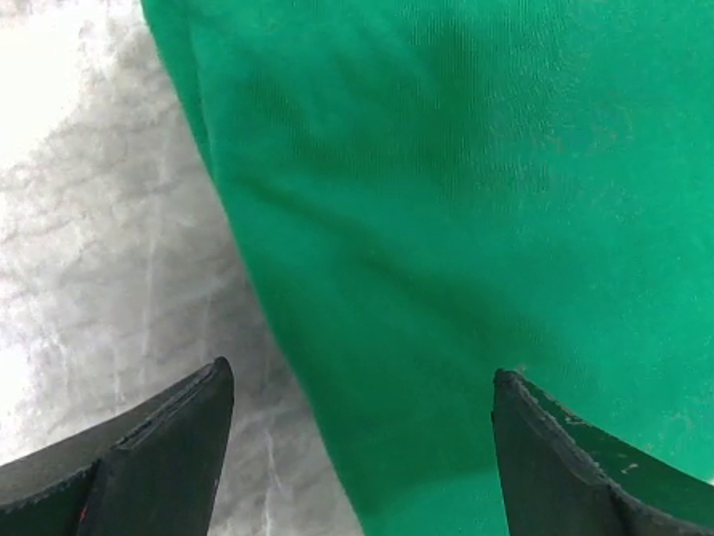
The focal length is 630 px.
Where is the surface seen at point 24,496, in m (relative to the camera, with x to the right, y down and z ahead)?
(-0.038, 0.026, 0.072)

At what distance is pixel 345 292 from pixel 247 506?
0.075 metres

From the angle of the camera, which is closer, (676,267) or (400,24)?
(400,24)

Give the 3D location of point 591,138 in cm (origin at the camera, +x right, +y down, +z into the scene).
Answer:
(6.4, -3.5, 16.9)

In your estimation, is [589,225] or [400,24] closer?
[400,24]

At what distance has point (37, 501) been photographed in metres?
0.070

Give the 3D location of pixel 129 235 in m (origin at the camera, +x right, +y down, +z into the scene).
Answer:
(-0.057, -0.008, 0.160)

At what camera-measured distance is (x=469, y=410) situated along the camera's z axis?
172 mm

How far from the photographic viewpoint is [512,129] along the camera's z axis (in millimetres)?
164

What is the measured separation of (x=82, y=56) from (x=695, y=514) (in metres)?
0.151

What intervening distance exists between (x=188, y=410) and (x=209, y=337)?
0.180 feet

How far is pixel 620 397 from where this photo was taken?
0.603 feet

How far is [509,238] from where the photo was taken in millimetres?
168

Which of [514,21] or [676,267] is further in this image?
[676,267]

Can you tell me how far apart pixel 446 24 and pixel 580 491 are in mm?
115

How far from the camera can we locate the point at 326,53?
147mm

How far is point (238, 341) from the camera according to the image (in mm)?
174

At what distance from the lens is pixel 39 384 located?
0.159 m

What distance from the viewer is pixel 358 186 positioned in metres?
0.155

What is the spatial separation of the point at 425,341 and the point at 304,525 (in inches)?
2.91
